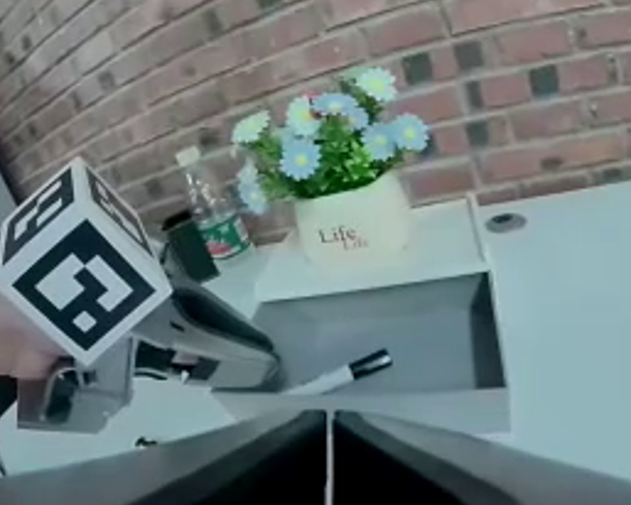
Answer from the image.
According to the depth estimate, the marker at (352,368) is 319mm from the camera.
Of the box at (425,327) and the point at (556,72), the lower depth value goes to the box at (425,327).
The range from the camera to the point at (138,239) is 197mm.
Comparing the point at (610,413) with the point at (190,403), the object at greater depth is the point at (190,403).
